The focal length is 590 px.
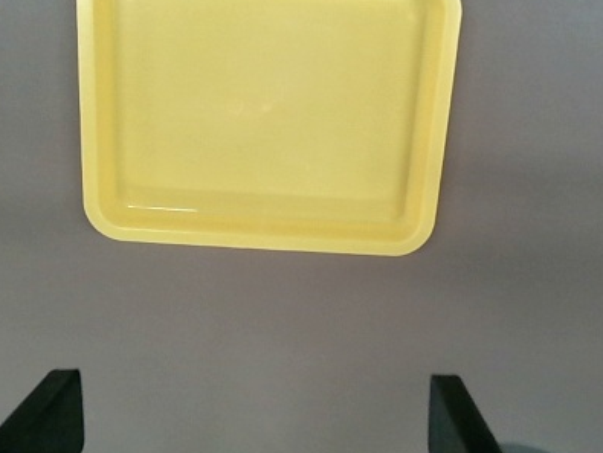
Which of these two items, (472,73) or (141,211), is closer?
(472,73)

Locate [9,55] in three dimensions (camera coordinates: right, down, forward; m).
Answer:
(-0.272, -0.160, 0.536)

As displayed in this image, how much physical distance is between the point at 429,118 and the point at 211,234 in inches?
9.28

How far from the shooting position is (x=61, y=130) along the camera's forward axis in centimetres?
56.0

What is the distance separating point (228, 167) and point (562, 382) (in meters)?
0.429

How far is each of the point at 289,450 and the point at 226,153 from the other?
348mm

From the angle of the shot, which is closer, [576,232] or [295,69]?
[295,69]

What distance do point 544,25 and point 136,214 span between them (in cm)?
42.7

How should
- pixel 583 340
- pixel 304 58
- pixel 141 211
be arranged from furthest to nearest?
1. pixel 583 340
2. pixel 141 211
3. pixel 304 58

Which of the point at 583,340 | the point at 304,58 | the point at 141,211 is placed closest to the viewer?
the point at 304,58

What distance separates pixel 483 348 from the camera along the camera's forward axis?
64.1cm

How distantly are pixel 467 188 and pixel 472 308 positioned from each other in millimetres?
132

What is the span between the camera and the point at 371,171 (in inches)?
22.65

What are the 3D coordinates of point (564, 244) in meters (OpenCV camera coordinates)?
(0.266, 0.018, 0.600)

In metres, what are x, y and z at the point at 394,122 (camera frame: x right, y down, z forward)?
(0.089, -0.099, 0.558)

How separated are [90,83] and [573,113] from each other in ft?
1.485

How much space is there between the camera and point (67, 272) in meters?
0.611

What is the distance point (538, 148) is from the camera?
1.858ft

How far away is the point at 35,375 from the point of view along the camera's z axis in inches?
25.72

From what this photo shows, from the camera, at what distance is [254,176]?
576 millimetres

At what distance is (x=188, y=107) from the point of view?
552 millimetres

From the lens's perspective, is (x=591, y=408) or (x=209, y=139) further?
(x=591, y=408)

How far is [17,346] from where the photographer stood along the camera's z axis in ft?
2.102
